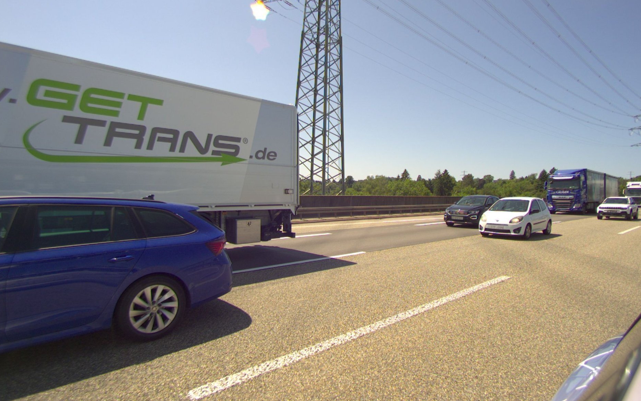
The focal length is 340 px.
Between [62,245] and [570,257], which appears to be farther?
[570,257]

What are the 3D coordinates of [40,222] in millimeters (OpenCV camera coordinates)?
(-2457, 189, 2967)

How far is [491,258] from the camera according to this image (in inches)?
326

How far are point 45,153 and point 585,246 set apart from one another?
1335 centimetres

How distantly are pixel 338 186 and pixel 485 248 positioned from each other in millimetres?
44690

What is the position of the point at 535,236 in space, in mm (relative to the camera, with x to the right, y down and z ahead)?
(7989, 1269, 12767)

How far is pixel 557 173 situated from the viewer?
30172mm

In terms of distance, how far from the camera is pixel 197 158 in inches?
271

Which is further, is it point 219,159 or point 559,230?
point 559,230

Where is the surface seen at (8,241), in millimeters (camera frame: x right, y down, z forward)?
(-2611, 331, 2830)

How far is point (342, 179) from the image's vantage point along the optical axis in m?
53.9

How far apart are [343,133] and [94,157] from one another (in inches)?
1945

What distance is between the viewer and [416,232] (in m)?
13.7

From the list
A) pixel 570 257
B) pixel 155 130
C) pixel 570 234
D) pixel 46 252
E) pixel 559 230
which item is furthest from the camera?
pixel 559 230

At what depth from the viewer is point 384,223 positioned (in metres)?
18.3

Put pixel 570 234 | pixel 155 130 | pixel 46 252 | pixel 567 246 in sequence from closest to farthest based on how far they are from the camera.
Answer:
pixel 46 252
pixel 155 130
pixel 567 246
pixel 570 234

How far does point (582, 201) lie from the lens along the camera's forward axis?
28.7m

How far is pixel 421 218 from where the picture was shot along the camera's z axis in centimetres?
2169

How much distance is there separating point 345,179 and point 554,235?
1630 inches

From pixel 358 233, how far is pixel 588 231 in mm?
10007

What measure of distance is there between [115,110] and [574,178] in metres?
34.2

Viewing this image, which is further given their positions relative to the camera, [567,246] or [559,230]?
[559,230]

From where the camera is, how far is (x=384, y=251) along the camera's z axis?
926 cm
